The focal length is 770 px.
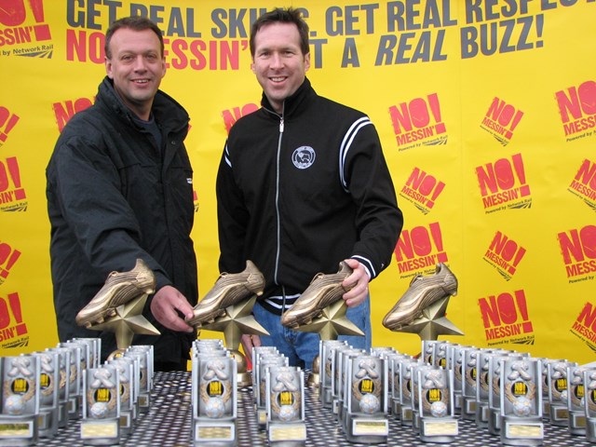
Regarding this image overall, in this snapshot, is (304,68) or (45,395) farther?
(304,68)

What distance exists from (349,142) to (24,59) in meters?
1.97

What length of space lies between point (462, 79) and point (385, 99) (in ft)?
1.33

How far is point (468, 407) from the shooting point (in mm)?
1740

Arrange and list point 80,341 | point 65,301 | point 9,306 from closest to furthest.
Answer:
point 80,341, point 65,301, point 9,306

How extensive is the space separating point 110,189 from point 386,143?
82.5 inches

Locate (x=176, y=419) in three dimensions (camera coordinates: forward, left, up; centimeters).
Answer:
(168, 27, -43)

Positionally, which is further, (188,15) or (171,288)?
(188,15)

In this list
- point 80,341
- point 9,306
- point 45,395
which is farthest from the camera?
point 9,306

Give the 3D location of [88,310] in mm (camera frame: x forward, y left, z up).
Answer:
(1886, 514, -214)

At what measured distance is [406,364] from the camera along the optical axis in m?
1.71

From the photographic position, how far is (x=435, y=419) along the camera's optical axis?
1.51m

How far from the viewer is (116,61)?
2.58m

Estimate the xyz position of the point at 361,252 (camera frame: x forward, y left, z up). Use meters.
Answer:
(2.21, -0.18, -0.08)

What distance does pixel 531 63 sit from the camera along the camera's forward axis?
3824 mm

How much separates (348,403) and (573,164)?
2.58 metres

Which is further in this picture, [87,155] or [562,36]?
[562,36]

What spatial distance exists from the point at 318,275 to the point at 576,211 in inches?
82.9

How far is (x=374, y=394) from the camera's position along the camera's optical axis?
1.55 m

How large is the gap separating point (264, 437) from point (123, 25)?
1582mm

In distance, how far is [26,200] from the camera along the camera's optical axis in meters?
3.72

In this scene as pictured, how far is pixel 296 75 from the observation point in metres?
2.60

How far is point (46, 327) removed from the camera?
12.2 ft
